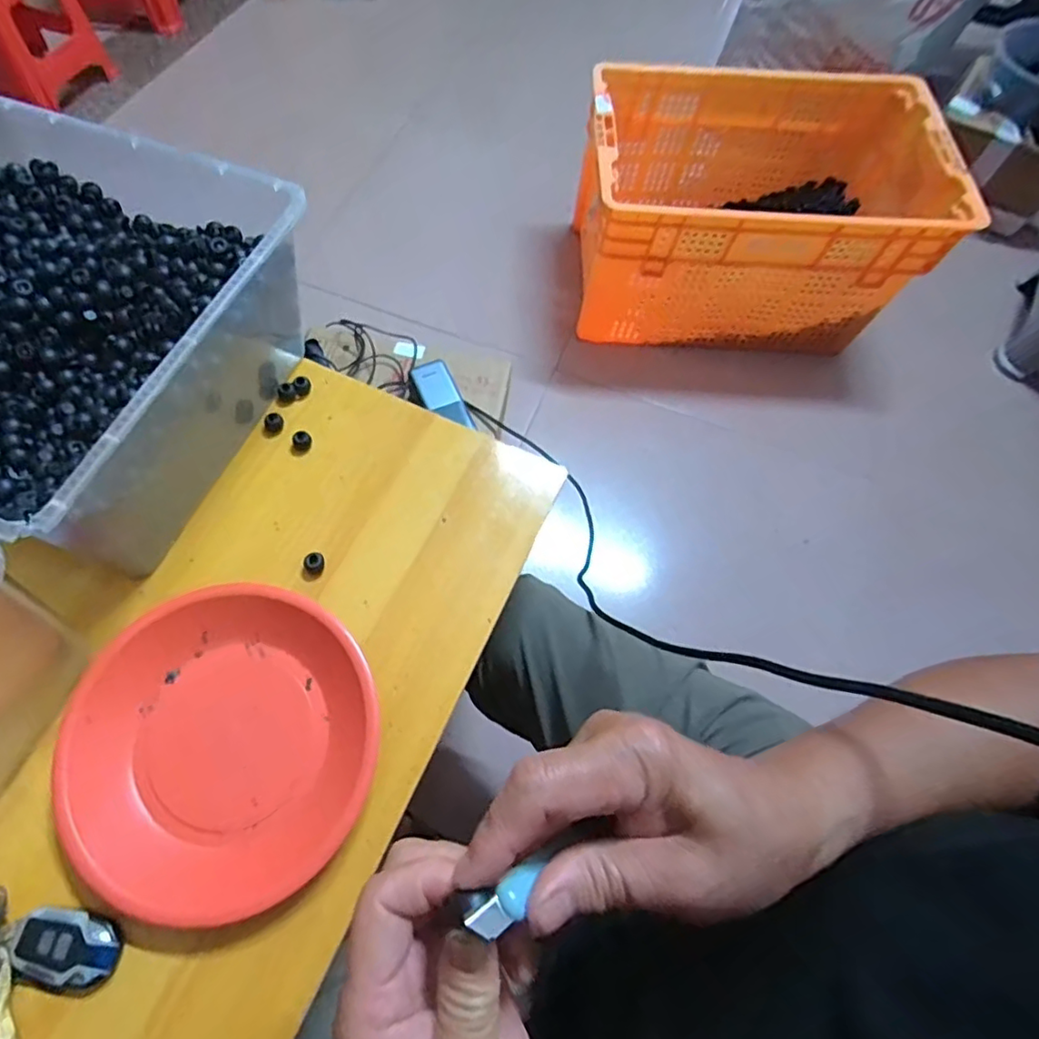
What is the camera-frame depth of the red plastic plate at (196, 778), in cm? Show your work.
Edges: (215, 586), (215, 927)
Actual size across the view ≈ 22.1 cm
Apparent size = 927 - 586 = 341 px
Focal length ≈ 600 px
Distance = focal length * actual size / apparent size = 600 * 22.1 / 341 = 38.9 cm
